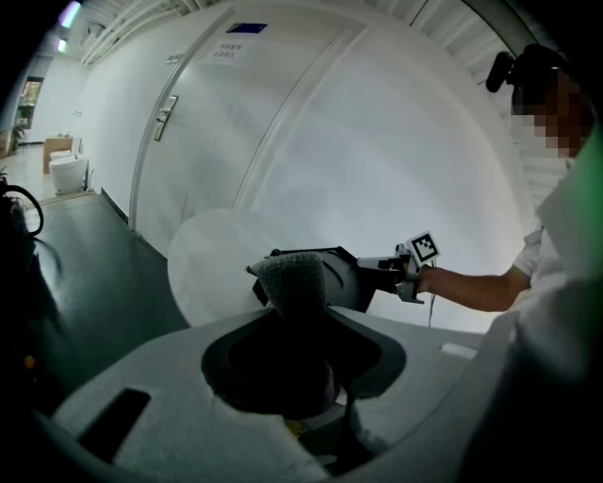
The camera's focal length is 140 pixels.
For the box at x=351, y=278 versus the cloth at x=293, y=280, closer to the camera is the cloth.
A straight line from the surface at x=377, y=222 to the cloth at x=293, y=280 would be 72.1 centimetres long.
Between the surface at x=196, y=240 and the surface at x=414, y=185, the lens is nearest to the surface at x=196, y=240.
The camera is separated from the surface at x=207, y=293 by 17.1 centimetres.
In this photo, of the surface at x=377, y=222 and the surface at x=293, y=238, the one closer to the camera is the surface at x=293, y=238.
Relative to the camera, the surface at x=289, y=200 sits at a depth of 69.2 centimetres.
